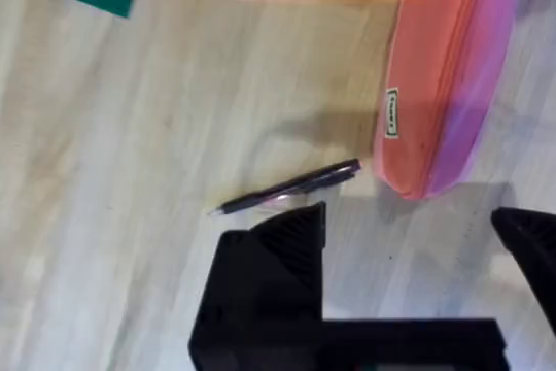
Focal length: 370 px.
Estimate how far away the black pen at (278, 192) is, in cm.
33.3
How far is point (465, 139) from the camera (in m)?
0.26
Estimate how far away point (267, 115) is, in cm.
33.5
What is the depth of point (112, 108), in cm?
35.2
